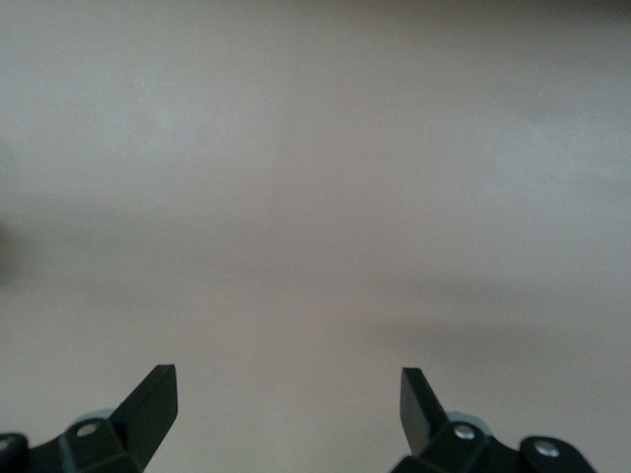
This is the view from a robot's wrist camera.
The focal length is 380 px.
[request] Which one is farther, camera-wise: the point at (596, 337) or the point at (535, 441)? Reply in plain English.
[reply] Of the point at (596, 337) and the point at (535, 441), the one sitting further away is the point at (596, 337).
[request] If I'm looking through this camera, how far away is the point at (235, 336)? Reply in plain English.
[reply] The range from the camera to the point at (235, 336) is 57.9 centimetres.
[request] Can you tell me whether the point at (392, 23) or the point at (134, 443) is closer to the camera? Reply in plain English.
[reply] Between the point at (392, 23) and the point at (134, 443), the one closer to the camera is the point at (134, 443).
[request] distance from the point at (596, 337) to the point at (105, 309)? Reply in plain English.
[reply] The vector from the point at (596, 337) to the point at (105, 309) has a length of 74.7 centimetres.
